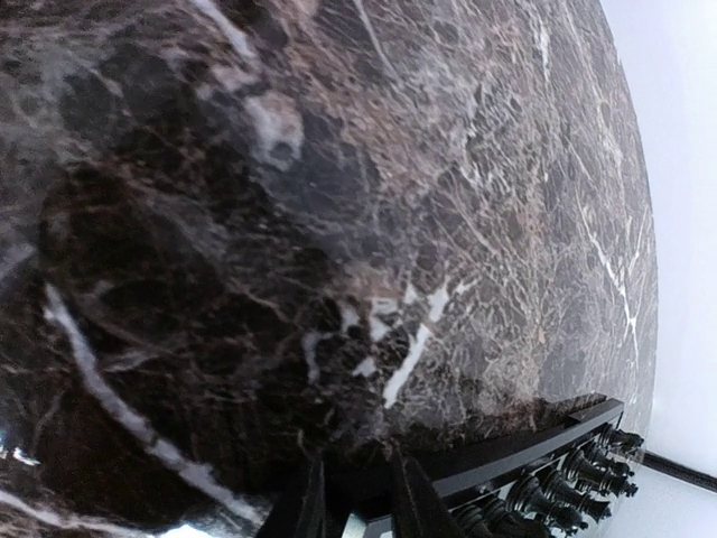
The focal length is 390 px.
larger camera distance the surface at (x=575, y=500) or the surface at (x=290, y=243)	surface at (x=575, y=500)
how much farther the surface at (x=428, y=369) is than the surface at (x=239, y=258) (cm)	3.8
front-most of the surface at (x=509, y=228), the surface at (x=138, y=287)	surface at (x=138, y=287)
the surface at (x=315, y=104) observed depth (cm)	8.1
